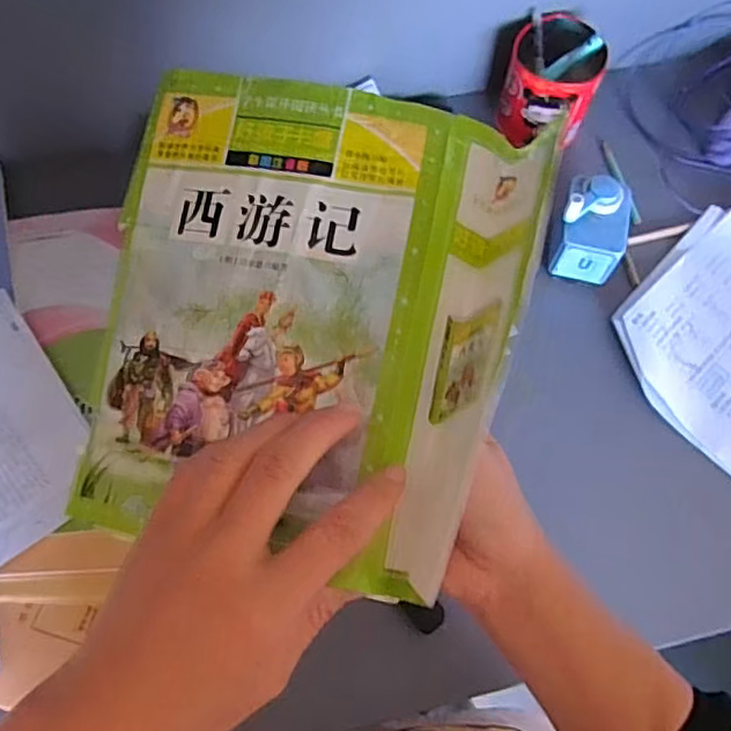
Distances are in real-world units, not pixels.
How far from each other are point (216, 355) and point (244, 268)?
45 mm

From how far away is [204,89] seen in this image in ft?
1.108

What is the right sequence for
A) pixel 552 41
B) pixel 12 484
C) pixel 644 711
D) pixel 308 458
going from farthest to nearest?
pixel 552 41 > pixel 12 484 > pixel 644 711 > pixel 308 458

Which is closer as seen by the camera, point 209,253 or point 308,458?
point 308,458

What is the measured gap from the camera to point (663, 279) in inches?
24.45

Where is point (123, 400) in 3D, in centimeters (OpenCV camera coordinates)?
(-12.0, 1.7, 31.8)

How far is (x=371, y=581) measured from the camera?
0.895 feet

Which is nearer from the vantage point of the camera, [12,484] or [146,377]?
[146,377]

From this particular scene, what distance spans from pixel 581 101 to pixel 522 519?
0.471 m

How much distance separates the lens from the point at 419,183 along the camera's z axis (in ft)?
1.036

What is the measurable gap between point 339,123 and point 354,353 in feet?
0.395

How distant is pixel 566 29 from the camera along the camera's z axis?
0.619 m

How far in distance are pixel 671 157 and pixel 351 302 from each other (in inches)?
20.76

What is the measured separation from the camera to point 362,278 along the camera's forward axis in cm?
30.9

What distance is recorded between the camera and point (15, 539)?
1.615ft

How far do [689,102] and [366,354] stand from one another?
24.10 inches

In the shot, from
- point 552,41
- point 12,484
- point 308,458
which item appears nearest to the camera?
point 308,458

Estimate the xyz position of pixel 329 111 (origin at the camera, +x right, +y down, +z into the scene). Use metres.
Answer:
(-0.019, -0.129, 0.326)

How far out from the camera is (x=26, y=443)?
1.702 feet

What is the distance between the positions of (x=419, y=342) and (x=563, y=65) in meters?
0.476

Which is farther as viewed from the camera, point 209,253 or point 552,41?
point 552,41

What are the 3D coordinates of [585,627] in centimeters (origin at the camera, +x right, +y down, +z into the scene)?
(10.2, 12.1, 29.6)

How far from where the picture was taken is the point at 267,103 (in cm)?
32.9
